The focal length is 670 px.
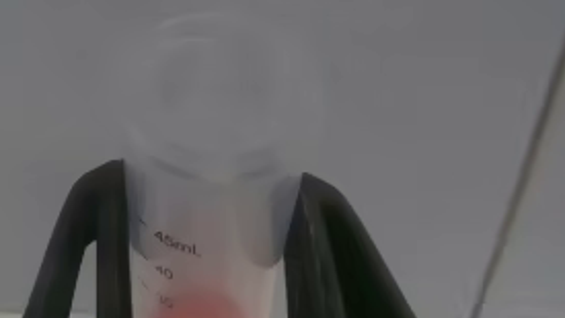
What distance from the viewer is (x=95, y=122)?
38.5 cm

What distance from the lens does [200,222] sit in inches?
4.36

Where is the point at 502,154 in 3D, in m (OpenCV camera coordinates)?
(0.122, -0.001, 0.412)

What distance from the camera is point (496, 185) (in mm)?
424

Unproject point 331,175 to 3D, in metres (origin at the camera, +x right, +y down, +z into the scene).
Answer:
(0.028, 0.010, 0.413)

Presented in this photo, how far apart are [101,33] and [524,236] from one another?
0.287 metres

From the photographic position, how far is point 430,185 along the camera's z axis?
0.422 metres

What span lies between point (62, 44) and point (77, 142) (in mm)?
64

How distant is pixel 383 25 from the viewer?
0.363 meters

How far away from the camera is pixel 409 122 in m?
0.396

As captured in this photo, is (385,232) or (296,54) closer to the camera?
(296,54)

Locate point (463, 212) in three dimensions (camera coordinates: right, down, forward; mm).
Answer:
(107, 34, 435)

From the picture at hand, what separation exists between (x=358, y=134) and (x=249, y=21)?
0.304ft

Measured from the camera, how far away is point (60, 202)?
41.7 centimetres

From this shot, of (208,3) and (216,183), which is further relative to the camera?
(208,3)

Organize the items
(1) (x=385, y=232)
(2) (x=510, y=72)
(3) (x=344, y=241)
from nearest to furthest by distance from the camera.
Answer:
(3) (x=344, y=241) < (2) (x=510, y=72) < (1) (x=385, y=232)

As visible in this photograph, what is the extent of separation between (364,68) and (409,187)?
87 mm

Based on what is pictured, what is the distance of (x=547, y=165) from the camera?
0.417 m

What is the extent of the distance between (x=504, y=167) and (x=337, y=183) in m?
0.093

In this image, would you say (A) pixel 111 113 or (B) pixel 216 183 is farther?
(A) pixel 111 113

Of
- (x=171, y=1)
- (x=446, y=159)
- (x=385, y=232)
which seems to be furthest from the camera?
(x=385, y=232)

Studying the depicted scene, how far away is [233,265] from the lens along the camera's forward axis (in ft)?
0.389

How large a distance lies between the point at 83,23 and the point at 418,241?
0.812 feet
